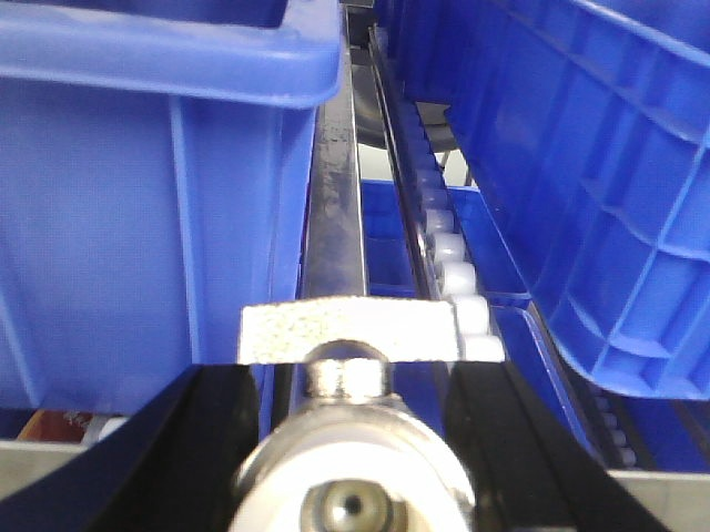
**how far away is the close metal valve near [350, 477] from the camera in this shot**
~0.082 m

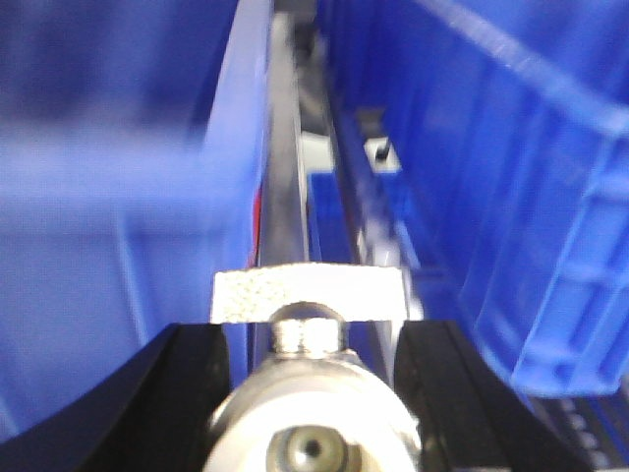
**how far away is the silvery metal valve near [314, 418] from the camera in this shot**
~0.085 m

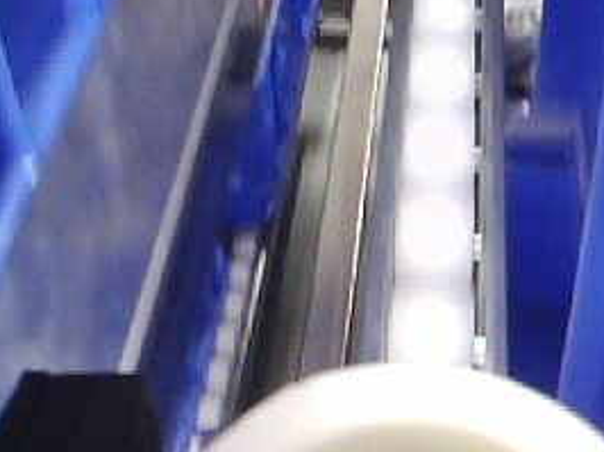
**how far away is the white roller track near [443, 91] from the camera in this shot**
~0.373 m

